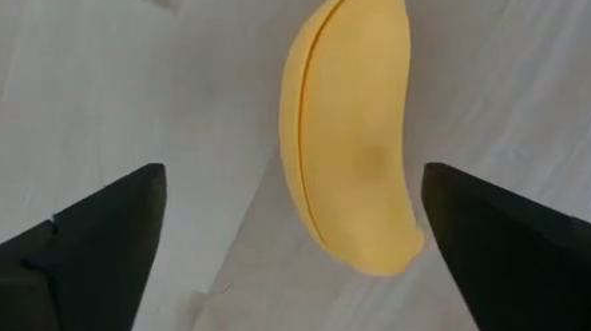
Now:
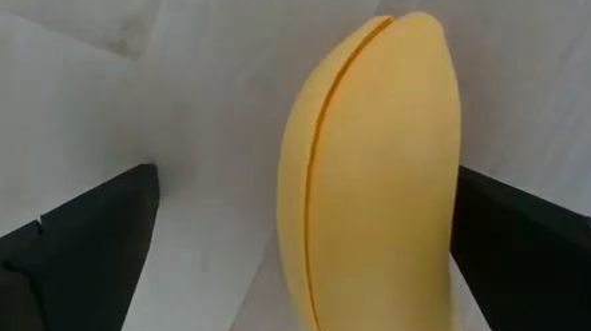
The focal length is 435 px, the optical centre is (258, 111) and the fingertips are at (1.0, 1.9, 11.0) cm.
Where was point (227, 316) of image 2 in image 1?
[232, 229]
